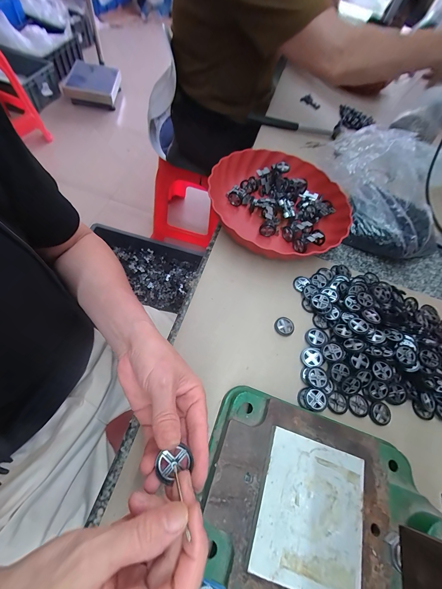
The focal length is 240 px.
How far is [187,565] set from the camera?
13.7cm

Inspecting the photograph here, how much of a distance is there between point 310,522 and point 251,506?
0.051 meters

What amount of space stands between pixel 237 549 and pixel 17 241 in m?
0.321

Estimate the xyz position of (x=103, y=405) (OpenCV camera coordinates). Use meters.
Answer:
(-0.197, 0.186, 0.409)

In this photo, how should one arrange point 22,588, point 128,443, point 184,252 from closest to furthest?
point 22,588 < point 128,443 < point 184,252

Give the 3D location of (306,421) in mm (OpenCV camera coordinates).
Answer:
(91, 135, 261)

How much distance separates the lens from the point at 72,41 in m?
1.690

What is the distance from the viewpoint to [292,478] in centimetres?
22.5

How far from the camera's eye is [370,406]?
318mm

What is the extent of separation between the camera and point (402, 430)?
1.025 ft

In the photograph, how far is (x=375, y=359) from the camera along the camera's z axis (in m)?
0.324

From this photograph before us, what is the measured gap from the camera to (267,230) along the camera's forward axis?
1.353 feet

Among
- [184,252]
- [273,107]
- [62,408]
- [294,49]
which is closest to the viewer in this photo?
[62,408]

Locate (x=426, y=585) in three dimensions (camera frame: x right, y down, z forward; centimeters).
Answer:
(9.1, 12.9, 10.9)

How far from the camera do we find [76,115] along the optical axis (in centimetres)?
167.1

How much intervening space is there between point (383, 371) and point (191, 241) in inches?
37.77

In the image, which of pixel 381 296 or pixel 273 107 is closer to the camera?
pixel 381 296

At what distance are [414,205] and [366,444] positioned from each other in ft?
1.388

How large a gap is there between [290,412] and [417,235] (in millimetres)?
366

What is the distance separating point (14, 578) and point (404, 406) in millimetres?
405

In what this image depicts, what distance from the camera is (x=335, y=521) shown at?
0.705ft

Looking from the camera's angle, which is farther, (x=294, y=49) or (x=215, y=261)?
(x=294, y=49)

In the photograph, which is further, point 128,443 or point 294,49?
point 294,49
